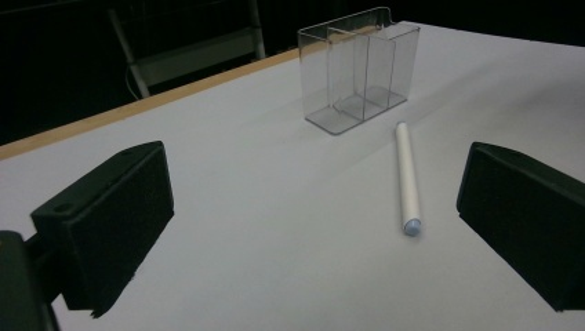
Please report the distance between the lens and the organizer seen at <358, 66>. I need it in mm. 306 mm
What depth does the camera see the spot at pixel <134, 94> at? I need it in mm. 1669 mm
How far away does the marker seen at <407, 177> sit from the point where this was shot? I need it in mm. 248 mm
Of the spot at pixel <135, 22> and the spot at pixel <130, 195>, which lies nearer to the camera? The spot at pixel <130, 195>
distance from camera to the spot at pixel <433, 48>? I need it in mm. 522 mm
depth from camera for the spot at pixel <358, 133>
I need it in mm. 331 mm
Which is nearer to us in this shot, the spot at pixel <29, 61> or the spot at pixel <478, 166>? The spot at pixel <478, 166>
